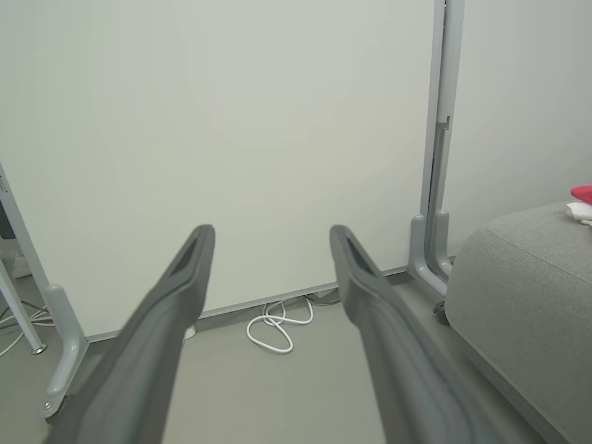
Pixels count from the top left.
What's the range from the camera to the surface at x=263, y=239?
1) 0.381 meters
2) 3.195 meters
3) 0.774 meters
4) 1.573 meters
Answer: 3)
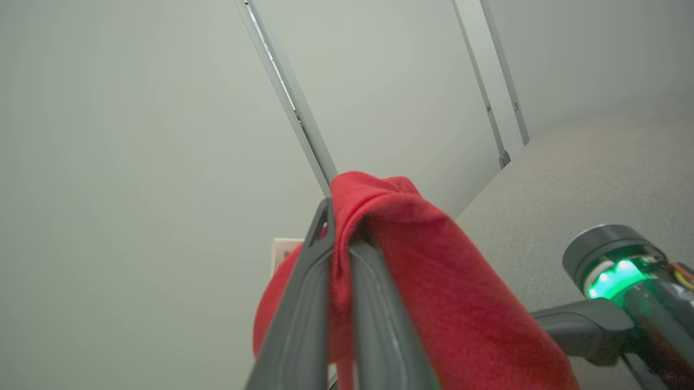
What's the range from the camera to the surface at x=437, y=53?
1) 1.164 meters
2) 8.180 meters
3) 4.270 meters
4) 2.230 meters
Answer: 1)
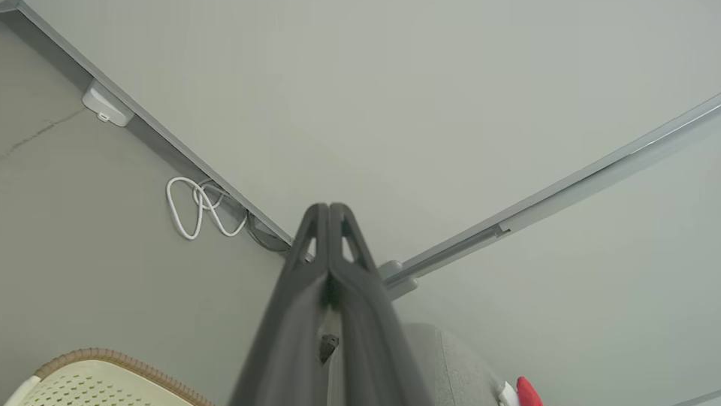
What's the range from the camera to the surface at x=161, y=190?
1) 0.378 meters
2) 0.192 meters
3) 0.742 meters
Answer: 3)
